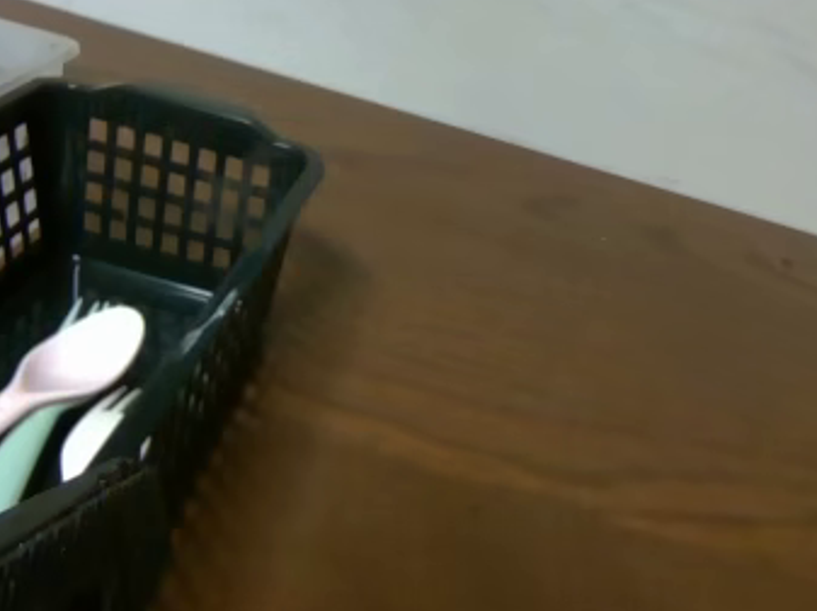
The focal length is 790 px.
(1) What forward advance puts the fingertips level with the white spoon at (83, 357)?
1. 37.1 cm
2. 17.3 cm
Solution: 2.
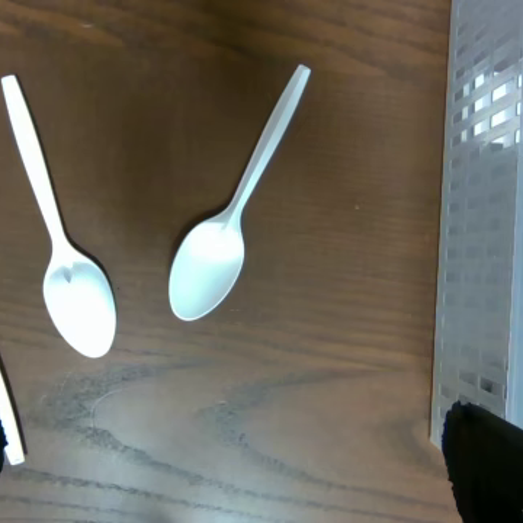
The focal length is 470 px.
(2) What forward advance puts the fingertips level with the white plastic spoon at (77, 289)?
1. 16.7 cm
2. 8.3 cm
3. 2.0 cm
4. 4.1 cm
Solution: 1.
